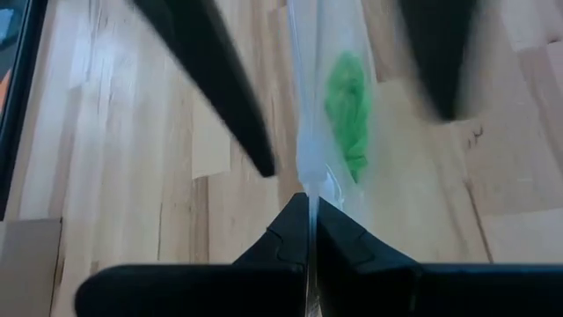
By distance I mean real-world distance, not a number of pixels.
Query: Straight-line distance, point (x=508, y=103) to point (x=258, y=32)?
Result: 21.9 cm or so.
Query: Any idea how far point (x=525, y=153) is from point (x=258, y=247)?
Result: 19.1 cm
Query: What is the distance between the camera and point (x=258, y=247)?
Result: Roughly 6.6 cm.
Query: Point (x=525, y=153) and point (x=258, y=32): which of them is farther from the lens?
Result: I think point (x=258, y=32).
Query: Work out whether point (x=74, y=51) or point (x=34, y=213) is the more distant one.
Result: Point (x=74, y=51), I'd say.
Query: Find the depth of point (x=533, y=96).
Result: Approximately 17.9 cm.
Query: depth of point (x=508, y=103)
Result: 18.4 cm.
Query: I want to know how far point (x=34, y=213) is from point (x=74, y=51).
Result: They're about 23.5 cm apart.
